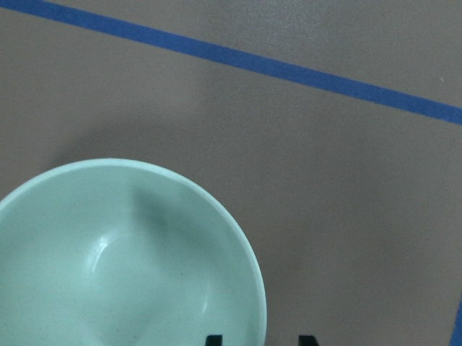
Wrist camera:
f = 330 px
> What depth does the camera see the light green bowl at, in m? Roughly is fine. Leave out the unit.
0.18
